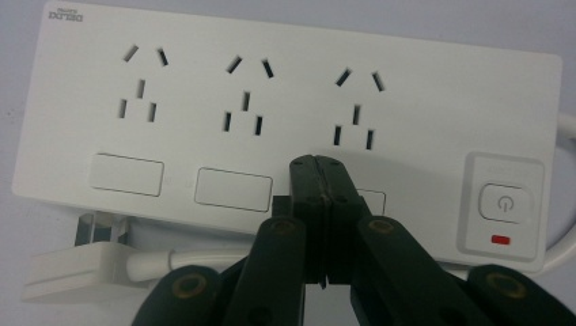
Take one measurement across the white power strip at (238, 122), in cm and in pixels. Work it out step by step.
Physical span ≈ 21.2 cm
Endpoints: (29, 94), (552, 166)
Span in the image = √((552 - 29)² + (166 - 94)²) = 528 px
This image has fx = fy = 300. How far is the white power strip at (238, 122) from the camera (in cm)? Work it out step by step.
Distance = focal length × physical span / span in the image = 300 × 21.2 / 528 = 12.0 cm
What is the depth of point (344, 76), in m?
0.117
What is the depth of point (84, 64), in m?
0.123
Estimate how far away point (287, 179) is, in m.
0.116
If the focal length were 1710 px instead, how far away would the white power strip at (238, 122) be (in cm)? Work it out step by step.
Distance = focal length × physical span / span in the image = 1710 × 21.2 / 528 = 68.7 cm
